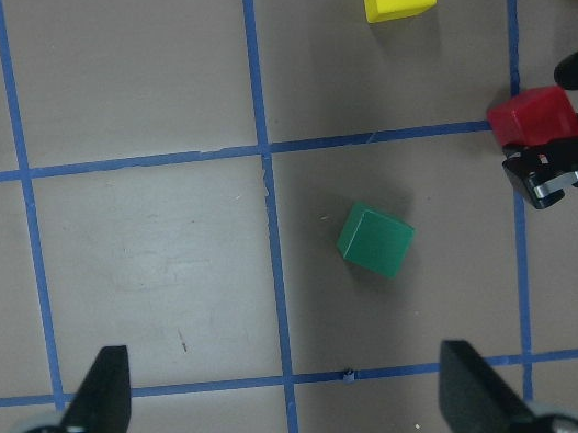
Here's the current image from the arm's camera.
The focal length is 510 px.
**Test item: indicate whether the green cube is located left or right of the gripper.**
Right.

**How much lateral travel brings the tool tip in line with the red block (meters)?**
Right by 0.24 m.

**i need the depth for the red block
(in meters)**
0.43 m.

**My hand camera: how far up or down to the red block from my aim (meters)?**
Up by 0.07 m.

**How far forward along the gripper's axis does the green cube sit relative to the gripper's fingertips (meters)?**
0.29 m.

